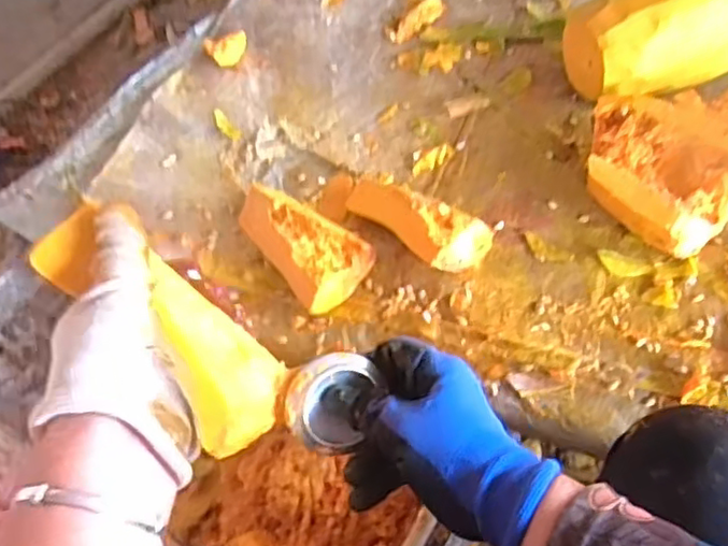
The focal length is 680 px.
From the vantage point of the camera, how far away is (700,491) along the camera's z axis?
36.0cm

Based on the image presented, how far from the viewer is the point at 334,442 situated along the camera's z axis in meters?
0.422

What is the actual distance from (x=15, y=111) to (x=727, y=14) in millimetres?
1235

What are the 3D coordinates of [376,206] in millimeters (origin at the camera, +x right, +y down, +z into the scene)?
(16, -63, 667)

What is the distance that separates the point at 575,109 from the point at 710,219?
20.1 cm

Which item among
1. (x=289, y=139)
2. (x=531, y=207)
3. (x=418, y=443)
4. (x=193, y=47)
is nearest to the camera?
(x=418, y=443)

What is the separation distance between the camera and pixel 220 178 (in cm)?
76.6

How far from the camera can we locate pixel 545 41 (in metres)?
0.784

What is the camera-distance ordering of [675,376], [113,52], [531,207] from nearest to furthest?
[675,376] → [531,207] → [113,52]

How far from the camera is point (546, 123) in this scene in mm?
719

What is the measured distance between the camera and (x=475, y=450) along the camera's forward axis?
0.364m

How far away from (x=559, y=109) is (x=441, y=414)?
0.464 metres

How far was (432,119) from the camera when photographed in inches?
29.73

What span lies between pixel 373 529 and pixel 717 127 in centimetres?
48.5

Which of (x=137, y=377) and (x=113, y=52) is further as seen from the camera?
(x=113, y=52)

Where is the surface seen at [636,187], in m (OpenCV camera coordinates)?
(0.246, -0.077, 0.583)

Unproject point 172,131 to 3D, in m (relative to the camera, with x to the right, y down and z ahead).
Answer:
(-0.203, -0.155, 0.810)

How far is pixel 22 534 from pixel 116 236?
0.147 m

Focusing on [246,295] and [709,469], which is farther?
[246,295]

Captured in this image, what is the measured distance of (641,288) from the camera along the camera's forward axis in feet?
1.954

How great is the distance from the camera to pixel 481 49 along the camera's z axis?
0.806 meters

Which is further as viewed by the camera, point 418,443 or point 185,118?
point 185,118

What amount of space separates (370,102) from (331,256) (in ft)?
0.765
